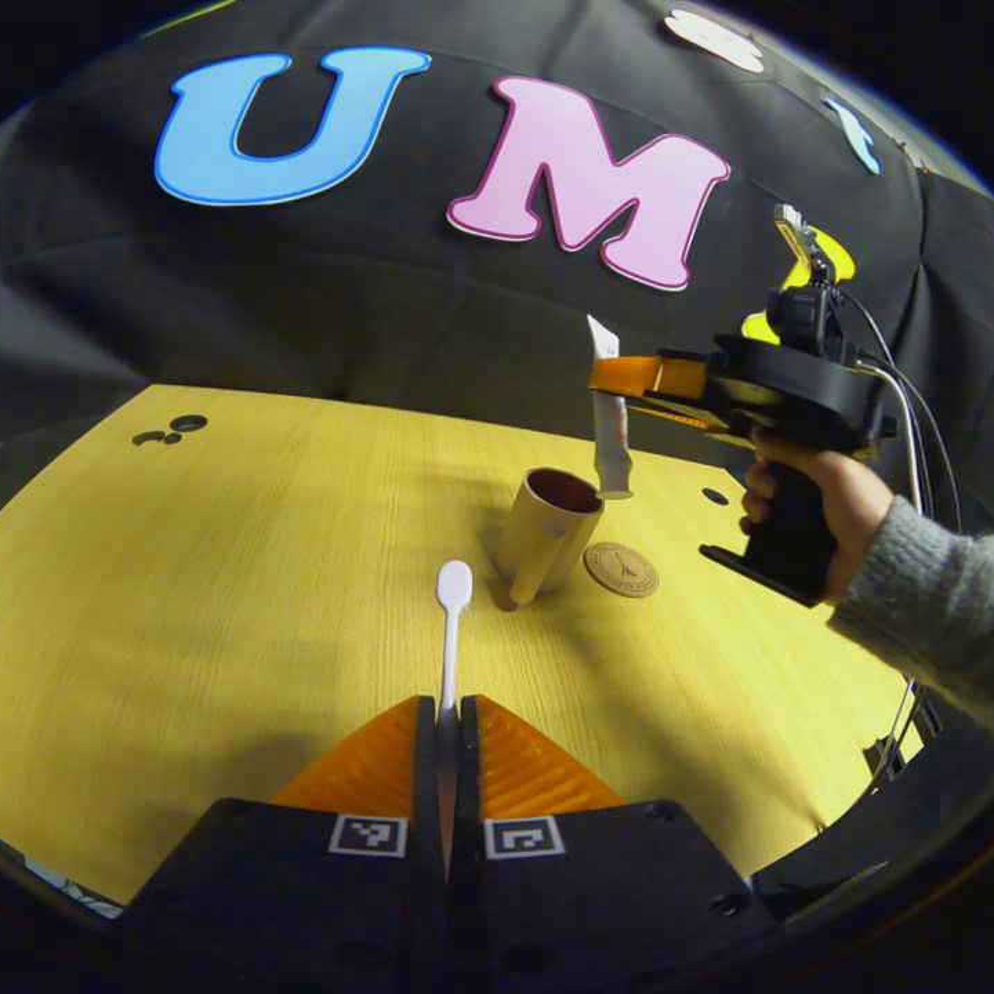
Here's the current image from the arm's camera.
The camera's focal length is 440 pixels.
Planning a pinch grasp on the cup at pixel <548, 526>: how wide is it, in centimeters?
7.3 cm
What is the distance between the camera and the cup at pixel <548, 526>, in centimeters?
32.4 cm
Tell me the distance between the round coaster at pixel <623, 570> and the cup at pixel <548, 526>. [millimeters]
181 mm
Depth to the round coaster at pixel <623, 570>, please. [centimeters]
45.0 cm
